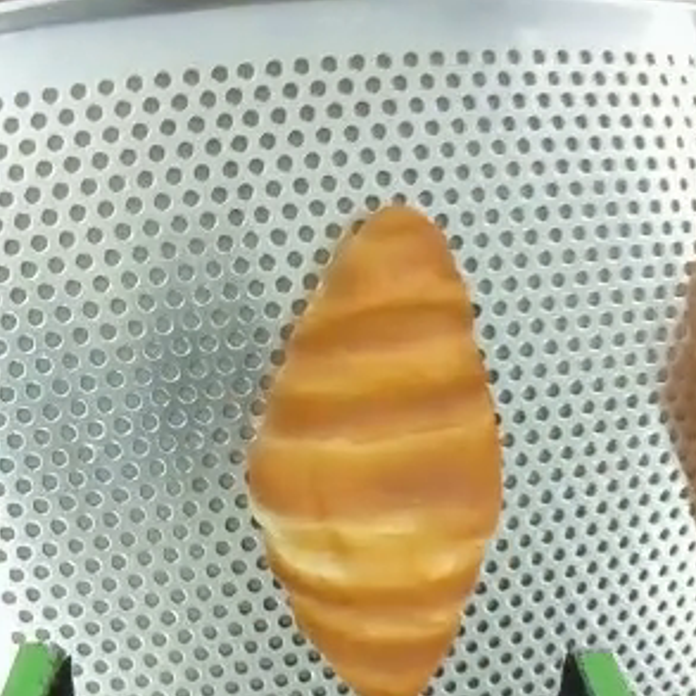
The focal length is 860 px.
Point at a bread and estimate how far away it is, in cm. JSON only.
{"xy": [374, 452], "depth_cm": 21.5}
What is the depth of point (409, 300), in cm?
22.1
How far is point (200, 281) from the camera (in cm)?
24.3
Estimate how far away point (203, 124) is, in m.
0.236
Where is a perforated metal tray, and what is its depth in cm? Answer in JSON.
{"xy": [93, 191], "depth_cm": 23.6}
